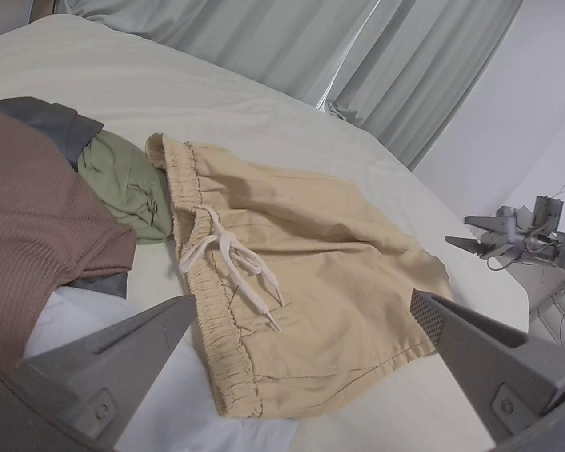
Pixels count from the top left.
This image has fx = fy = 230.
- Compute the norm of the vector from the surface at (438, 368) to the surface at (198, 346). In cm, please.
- About 31.1 cm
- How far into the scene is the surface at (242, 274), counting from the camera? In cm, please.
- About 22.2 cm
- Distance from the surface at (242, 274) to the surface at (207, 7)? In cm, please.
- About 112.0 cm
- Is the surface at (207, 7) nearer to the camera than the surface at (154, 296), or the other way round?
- The surface at (154, 296)
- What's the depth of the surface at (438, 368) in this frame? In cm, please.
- About 26.1 cm
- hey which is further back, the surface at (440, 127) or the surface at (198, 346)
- The surface at (440, 127)
